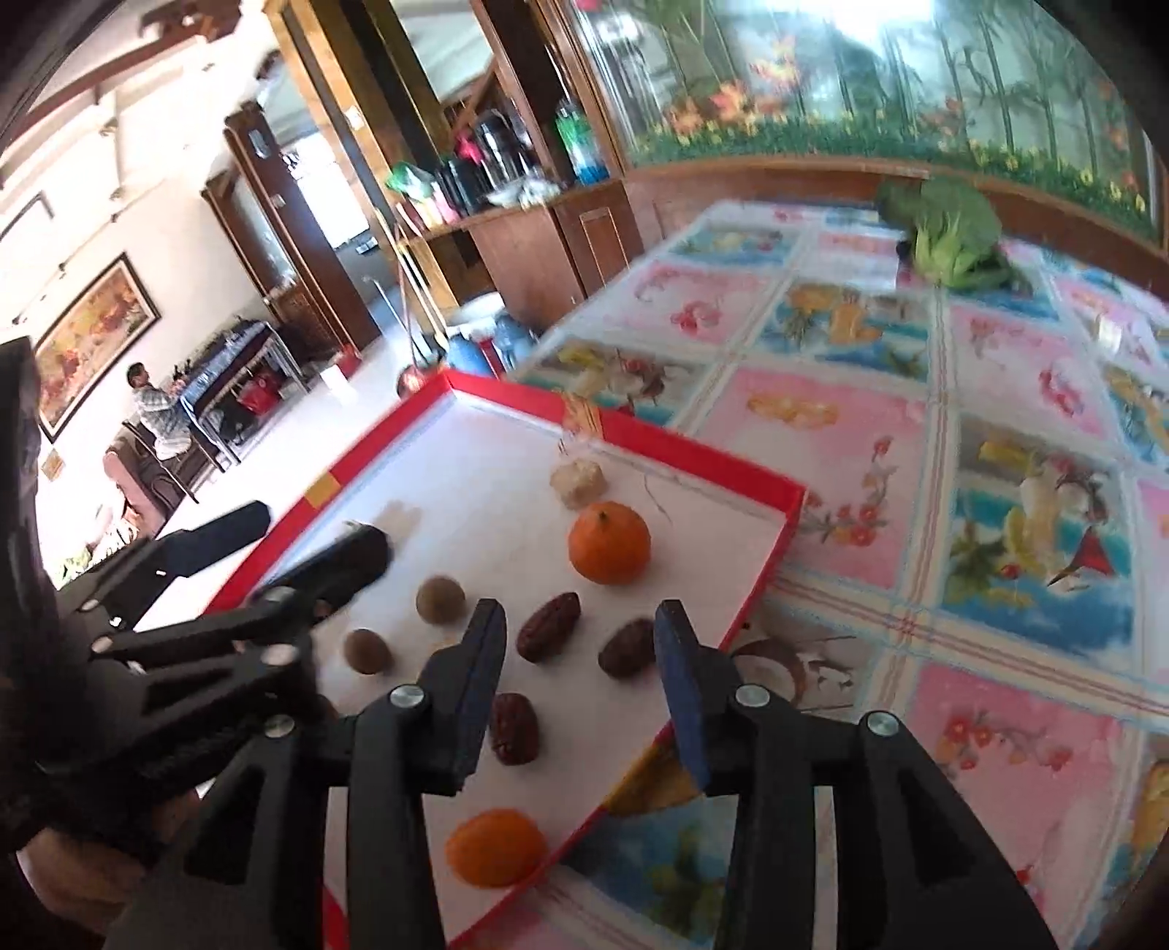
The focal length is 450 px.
The width of the orange at (611, 536) is 3.2 centimetres.
Relative to the camera, the tray sits at a depth of 26.7 centimetres.
The z-distance from the camera to the orange at (611, 536) is 16.9 centimetres.
